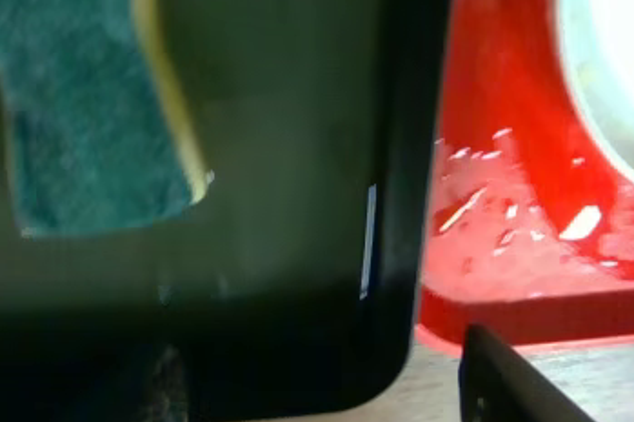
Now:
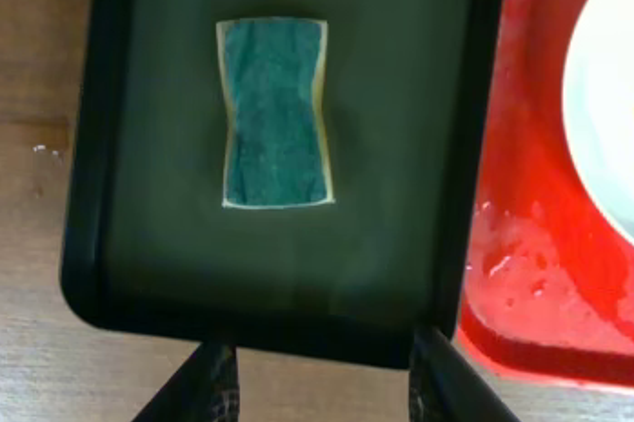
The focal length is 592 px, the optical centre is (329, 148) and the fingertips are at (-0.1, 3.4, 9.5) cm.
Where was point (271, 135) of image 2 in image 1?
[73, 122]
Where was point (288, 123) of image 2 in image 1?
[99, 92]
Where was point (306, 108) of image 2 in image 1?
[128, 54]
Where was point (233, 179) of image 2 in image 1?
[26, 194]
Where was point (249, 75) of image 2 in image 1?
[4, 17]
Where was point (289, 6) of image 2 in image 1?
out of view
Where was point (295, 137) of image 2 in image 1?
[117, 113]
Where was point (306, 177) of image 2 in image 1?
[151, 176]
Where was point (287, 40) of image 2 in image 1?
out of view
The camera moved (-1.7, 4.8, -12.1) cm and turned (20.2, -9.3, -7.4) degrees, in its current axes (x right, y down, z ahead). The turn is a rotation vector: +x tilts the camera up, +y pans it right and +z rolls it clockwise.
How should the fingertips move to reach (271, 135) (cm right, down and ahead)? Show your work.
Same point in image 1: (73, 122)
Lens distortion: small
With the camera's turn undone = (73, 122) rotated by (-20.2, 9.3, 7.4) degrees = (166, 305)
Shift in y = 305 - 135 = 170 px
Pixels from centre = 305 - 148 = 157 px
Depth = (focal length × move down - pixels from centre × move ahead) / shift = (592 × 4.8 - 157 × (-12.1)) / 170 = (2841.6 - (-1899.7)) / 170 = 4741.3 / 170 = 27.9 cm
Right of the camera = (x - centre x) × depth / focal length = (271 - 329) × 27.9 / 592 = -2.7 cm
Down from the camera = (y - centre y) × depth / focal length = (135 - 148) × 27.9 / 592 = -0.6 cm
Offset = (right, down, depth) - fingertips = (-2.7, -0.6, 27.9) - (-0.1, 3.4, 9.5) = (-2.6, -4.0, 18.4) cm
Would the fingertips close on that exact spot? no
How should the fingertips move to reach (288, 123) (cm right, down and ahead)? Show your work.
Same point in image 1: (99, 92)
Lens distortion: small
With the camera's turn undone = (99, 92) rotated by (-20.2, 9.3, 7.4) degrees = (196, 279)
Shift in y = 279 - 123 = 156 px
Pixels from centre = 279 - 148 = 131 px
Depth = (focal length × move down - pixels from centre × move ahead) / shift = (592 × 4.8 - 131 × (-12.1)) / 156 = (2841.6 - (-1585.1)) / 156 = 4426.7 / 156 = 28.4 cm
Right of the camera = (x - centre x) × depth / focal length = (288 - 329) × 28.4 / 592 = -2.0 cm
Down from the camera = (y - centre y) × depth / focal length = (123 - 148) × 28.4 / 592 = -1.2 cm
Offset = (right, down, depth) - fingertips = (-2.0, -1.2, 28.4) - (-0.1, 3.4, 9.5) = (-1.9, -4.6, 18.9) cm
Would the fingertips close on that exact spot? no
